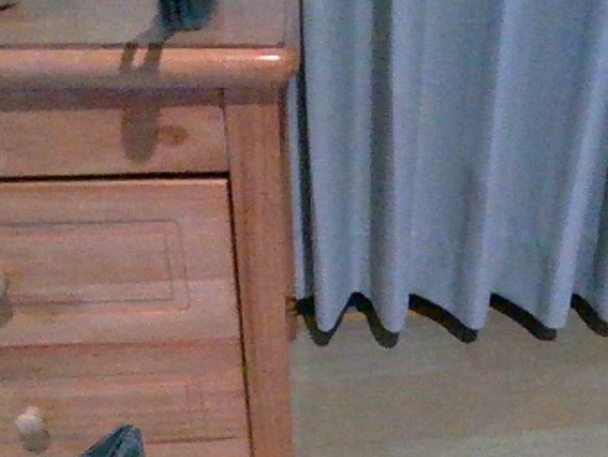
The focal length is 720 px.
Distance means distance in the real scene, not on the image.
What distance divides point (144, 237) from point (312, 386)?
502 mm

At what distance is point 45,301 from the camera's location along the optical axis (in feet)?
1.92

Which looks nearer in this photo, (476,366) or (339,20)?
(339,20)

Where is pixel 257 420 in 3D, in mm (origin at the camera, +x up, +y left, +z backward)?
(-175, 42, -644)

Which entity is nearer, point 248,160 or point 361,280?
point 248,160

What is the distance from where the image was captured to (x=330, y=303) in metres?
0.96

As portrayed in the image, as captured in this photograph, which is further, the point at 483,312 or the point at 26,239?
the point at 483,312

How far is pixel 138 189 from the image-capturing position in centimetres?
54.5

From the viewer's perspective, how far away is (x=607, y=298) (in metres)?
0.98

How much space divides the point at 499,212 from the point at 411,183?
0.14 meters

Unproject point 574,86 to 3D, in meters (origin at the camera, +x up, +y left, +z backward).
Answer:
(0.170, -0.325, -0.846)

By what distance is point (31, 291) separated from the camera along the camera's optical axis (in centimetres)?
57.9

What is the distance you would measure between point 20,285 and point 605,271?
749 millimetres

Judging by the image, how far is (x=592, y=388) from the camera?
960 mm

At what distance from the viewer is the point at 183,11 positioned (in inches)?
22.29

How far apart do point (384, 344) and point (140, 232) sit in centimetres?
59.7

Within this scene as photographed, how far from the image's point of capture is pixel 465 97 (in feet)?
2.88
